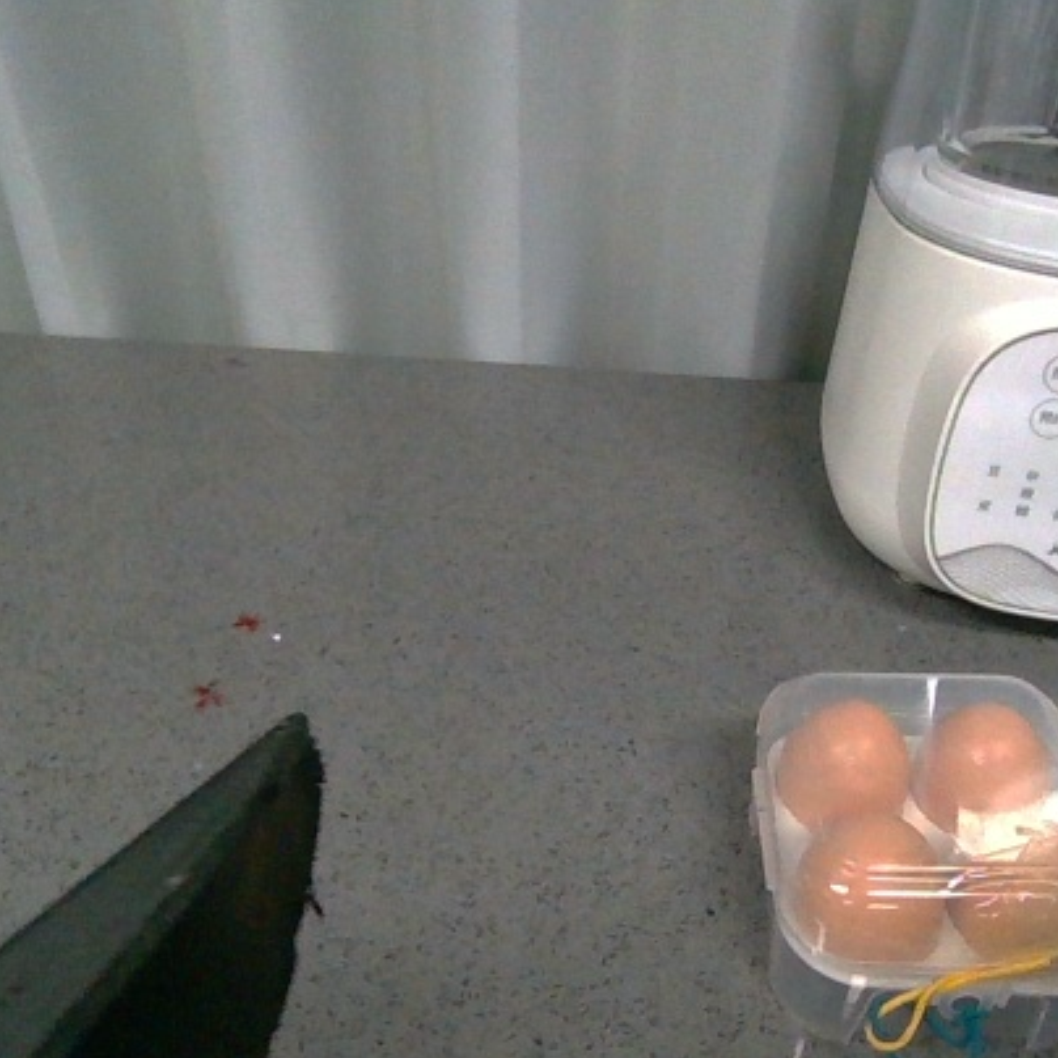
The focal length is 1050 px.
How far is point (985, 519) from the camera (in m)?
0.428
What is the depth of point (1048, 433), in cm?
40.5
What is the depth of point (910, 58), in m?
0.470
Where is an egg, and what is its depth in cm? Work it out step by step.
Pixel: (841, 766)
Opposite edges: (776, 776), (907, 749)
Span in pixels = √((907 - 776)² + (776 - 749)²) = 134 px
Real span ≈ 4.3 cm
Depth = focal length · real span / span in pixels = 1050 · 4.3 / 134 = 33.7 cm
